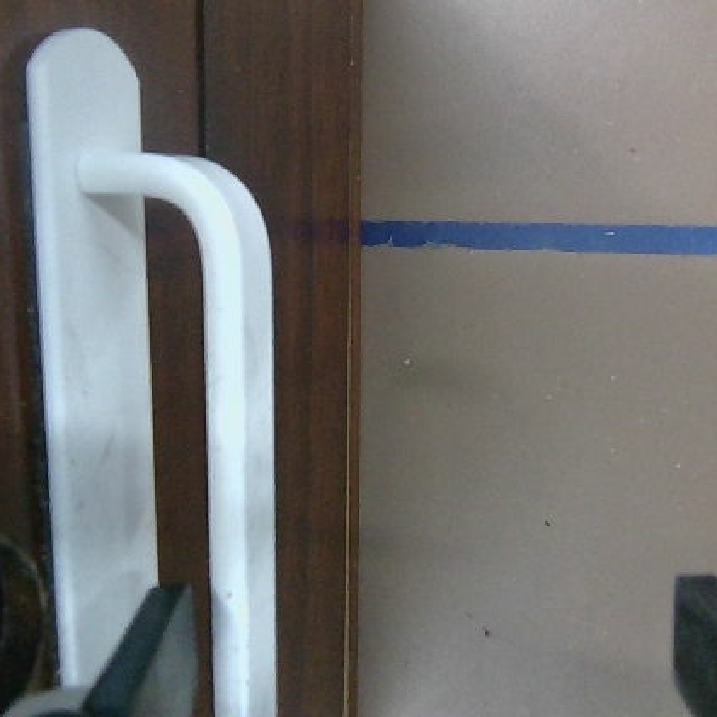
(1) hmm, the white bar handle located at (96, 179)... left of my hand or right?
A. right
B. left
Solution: B
